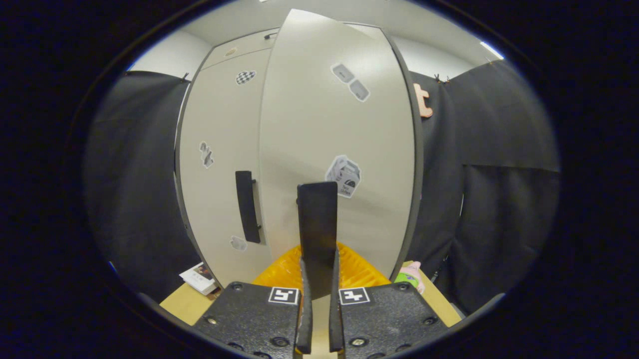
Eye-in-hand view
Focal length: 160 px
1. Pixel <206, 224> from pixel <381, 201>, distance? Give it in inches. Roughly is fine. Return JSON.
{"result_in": 15}
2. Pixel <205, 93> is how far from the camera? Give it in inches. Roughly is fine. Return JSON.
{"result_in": 10}
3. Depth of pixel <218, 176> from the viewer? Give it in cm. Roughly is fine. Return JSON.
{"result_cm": 27}
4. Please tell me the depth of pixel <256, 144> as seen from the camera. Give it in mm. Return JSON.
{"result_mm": 255}
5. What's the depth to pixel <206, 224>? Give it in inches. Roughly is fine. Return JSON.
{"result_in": 11}
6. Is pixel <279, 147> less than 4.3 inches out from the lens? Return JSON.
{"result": false}
